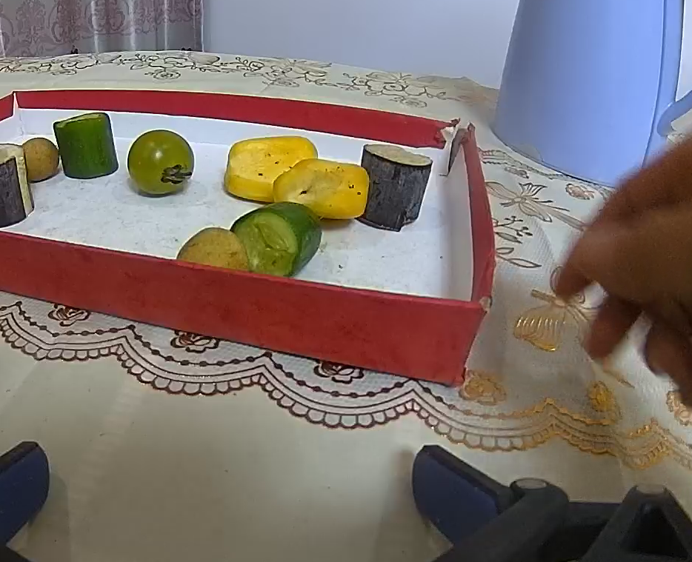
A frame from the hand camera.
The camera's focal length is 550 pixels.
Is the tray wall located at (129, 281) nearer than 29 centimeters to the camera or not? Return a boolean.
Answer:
True
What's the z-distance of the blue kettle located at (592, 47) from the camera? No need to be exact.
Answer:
Around 36 centimeters
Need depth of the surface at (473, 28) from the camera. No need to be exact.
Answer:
Around 103 centimeters
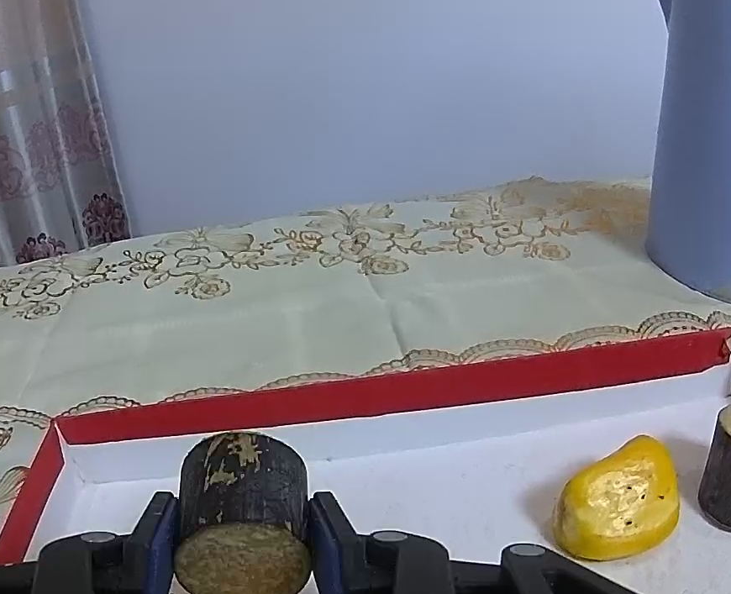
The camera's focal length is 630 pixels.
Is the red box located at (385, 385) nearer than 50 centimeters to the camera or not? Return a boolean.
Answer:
True
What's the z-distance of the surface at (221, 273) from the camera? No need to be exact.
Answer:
Around 42 centimeters
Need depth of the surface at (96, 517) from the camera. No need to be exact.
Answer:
Around 22 centimeters
